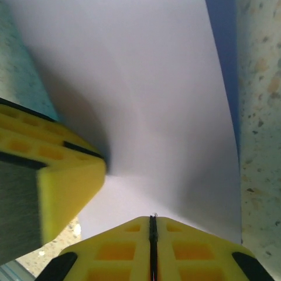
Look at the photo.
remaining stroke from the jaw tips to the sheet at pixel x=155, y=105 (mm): 24
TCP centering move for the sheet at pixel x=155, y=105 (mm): 1 to the right, 44 up
